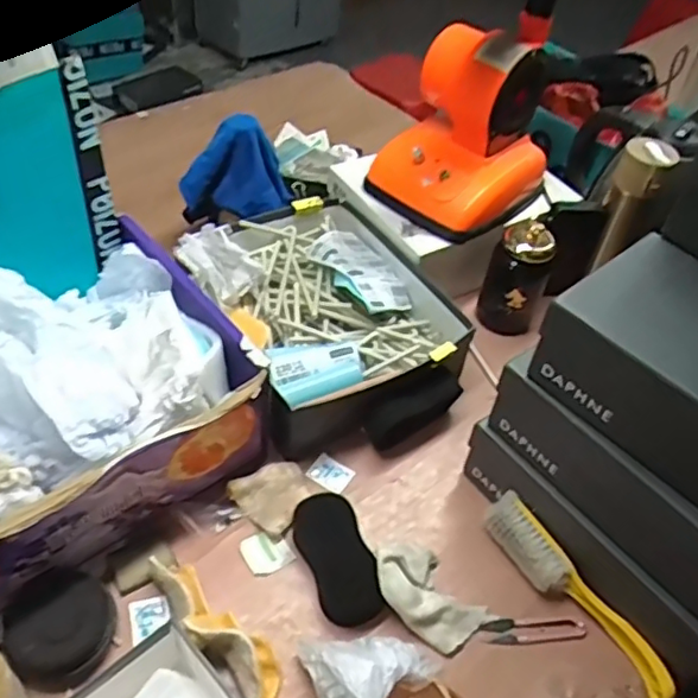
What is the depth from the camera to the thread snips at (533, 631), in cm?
67.6
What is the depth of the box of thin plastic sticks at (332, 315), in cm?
87.0
